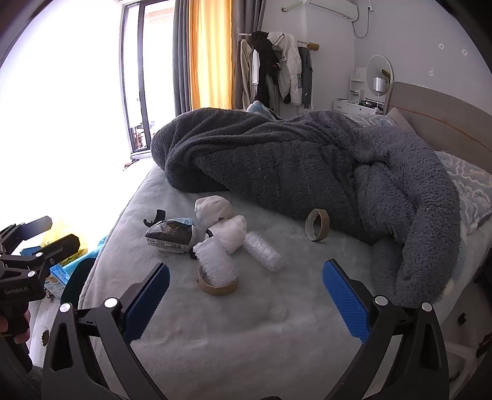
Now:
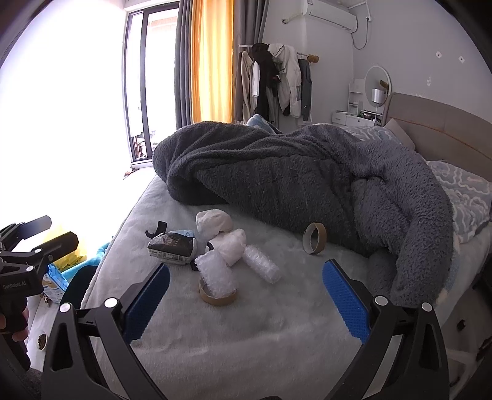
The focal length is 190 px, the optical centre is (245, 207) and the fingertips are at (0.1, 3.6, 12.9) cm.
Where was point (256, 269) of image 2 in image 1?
[257, 257]
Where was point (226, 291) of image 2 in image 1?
[226, 280]
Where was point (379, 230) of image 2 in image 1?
[385, 217]
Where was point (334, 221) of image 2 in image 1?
[337, 207]
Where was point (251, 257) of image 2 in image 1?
[252, 244]
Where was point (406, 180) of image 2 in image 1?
[412, 165]
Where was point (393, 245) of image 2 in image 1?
[399, 232]
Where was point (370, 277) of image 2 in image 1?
[375, 266]
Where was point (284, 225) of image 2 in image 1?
[286, 212]
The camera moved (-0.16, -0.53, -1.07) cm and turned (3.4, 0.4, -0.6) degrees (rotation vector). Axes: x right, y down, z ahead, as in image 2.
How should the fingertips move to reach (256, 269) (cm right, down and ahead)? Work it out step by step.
Same point in image 1: (257, 257)
Lens distortion: small
Without the rotation = (257, 257) rotated by (-3.4, -0.4, 0.6) degrees = (255, 269)
Parallax in x = 255 - 256 = -1 px, too small to triangulate
Depth ≈ 25.9 cm
Right of the camera ≈ 1.5 cm
Down from the camera ≈ 8.8 cm
From the fingertips = (right, down, depth) - fingertips = (1.5, 8.8, 25.9) - (0.1, 3.6, 12.9) = (1.4, 5.2, 13.0) cm
If I closed now, would that point be between the fingertips? no
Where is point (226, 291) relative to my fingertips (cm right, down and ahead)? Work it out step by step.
Same point in image 1: (226, 280)
Lens distortion: small
Without the rotation = (226, 280) rotated by (-3.4, -0.4, 0.6) degrees = (223, 293)
Parallax in x = 223 - 226 = -3 px, too small to triangulate
Depth ≈ 22.1 cm
Right of the camera ≈ -2.5 cm
Down from the camera ≈ 10.5 cm
From the fingertips = (right, down, depth) - fingertips = (-2.5, 10.5, 22.1) - (0.1, 3.6, 12.9) = (-2.6, 6.9, 9.2) cm
If I closed now, would that point be between the fingertips? no
